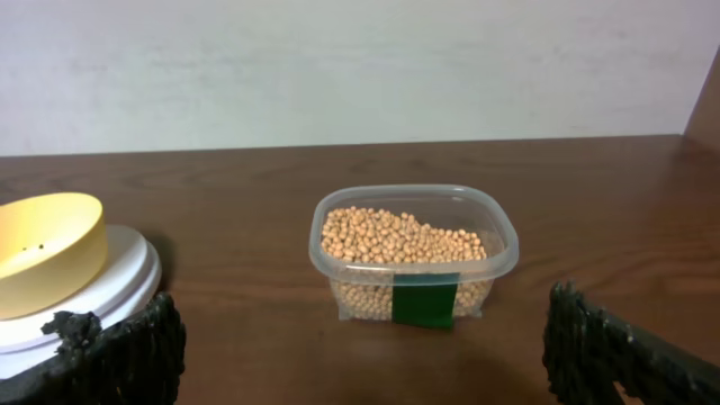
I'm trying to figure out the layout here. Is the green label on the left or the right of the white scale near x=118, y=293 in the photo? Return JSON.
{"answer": "right"}
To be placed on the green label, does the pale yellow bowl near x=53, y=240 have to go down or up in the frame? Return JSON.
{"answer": "down"}
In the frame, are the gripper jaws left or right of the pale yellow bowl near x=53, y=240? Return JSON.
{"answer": "right"}
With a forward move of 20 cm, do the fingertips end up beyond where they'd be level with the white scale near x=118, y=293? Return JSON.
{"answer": true}
